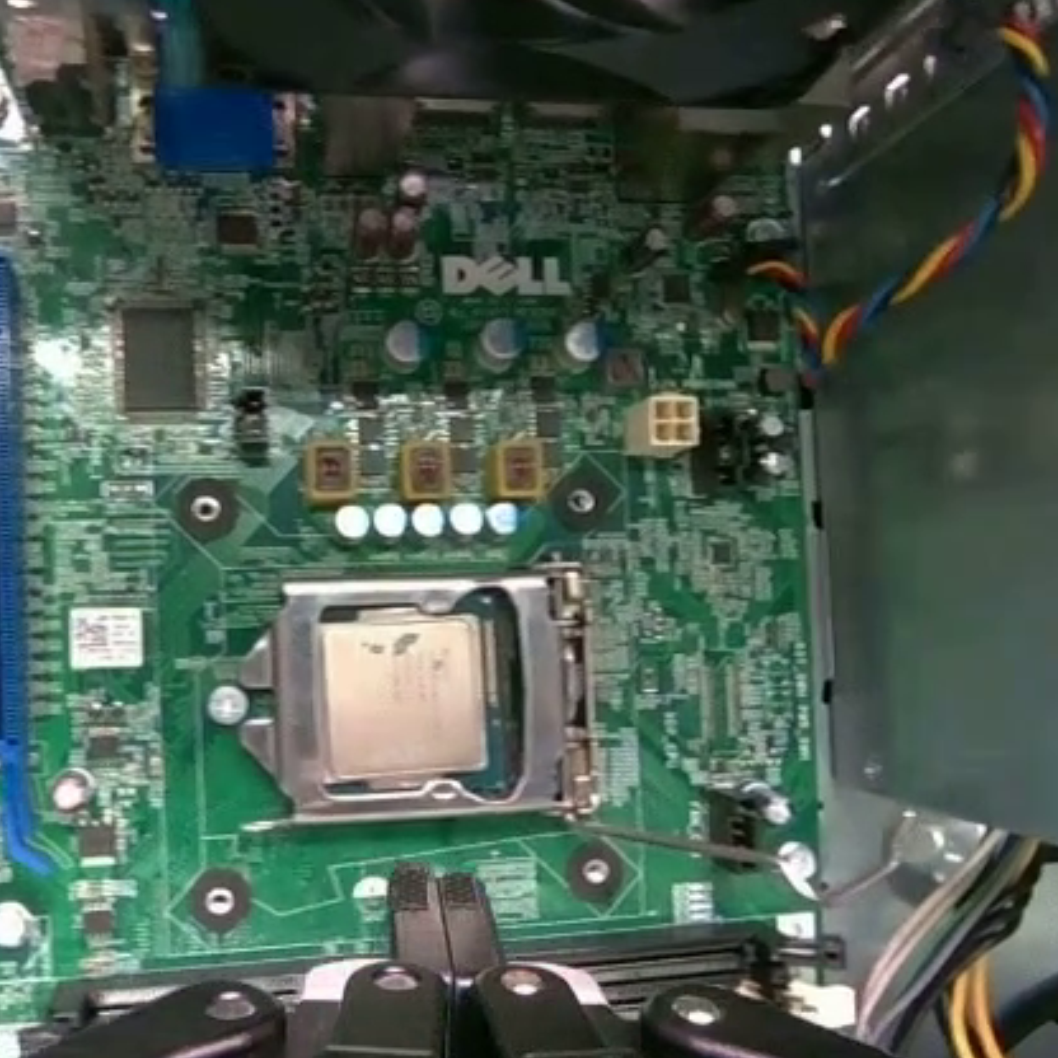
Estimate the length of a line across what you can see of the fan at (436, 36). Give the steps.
Actual span ≈ 9.2 cm
Edges: (202, 36), (848, 36)
Apparent span = 848 − 202 = 646 px
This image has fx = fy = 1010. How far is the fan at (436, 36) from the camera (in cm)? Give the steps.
Depth = focal length × actual span ÷ apparent span = 1010 × 9.2 ÷ 646 = 14.4 cm
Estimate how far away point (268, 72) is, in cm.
14.3
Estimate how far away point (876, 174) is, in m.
0.201
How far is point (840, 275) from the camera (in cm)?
21.4
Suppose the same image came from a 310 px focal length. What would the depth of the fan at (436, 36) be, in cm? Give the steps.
Depth = focal length × actual span ÷ apparent span = 310 × 9.2 ÷ 646 = 4.4 cm
